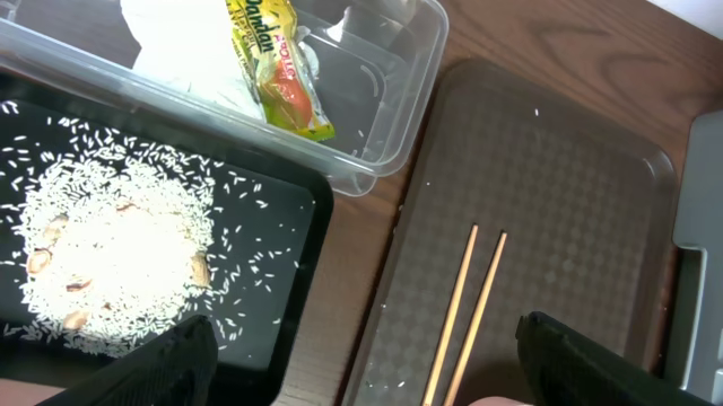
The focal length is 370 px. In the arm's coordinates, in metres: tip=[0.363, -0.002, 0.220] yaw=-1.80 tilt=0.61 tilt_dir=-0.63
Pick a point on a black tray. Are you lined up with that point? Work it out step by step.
Black tray: pixel (305, 271)
Going straight down, the gripper lands at: (294, 268)
Error right in the image ≈ 0.010 m
Error up in the image ≈ -0.002 m
Image right, in the arm's axes = (cos(yaw), sin(yaw)) = (cos(-1.80), sin(-1.80)) = (-0.227, -0.974)
Image up, in the arm's axes = (-sin(yaw), cos(yaw)) = (0.974, -0.227)
Move = error right * image right + error up * image up = 0.010 * (-0.227, -0.974) + (-0.002) * (0.974, -0.227) = (-0.004, -0.009) m
Goal = tip + move = (0.363, -0.002) + (-0.004, -0.009) = (0.359, -0.011) m
Distance to move = sqrt((-0.004)^2 + (-0.009)^2) = 0.010 m
Lined up (within 0.02 m)? 0.010 < 0.02, so yes
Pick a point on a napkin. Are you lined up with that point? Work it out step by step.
Napkin: pixel (180, 45)
Going straight down, the gripper lands at: (294, 268)
Error right in the image ≈ -0.090 m
Error up in the image ≈ 0.167 m
Image right, in the arm's axes = (cos(yaw), sin(yaw)) = (cos(-1.80), sin(-1.80)) = (-0.227, -0.974)
Image up, in the arm's axes = (-sin(yaw), cos(yaw)) = (0.974, -0.227)
Move = error right * image right + error up * image up = -0.090 * (-0.227, -0.974) + 0.167 * (0.974, -0.227) = (0.183, 0.050) m
Goal = tip + move = (0.363, -0.002) + (0.183, 0.050) = (0.546, 0.048) m
Distance to move = sqrt(0.183^2 + 0.050^2) = 0.190 m
Lined up (within 0.02 m)? 0.190 >= 0.02, so no
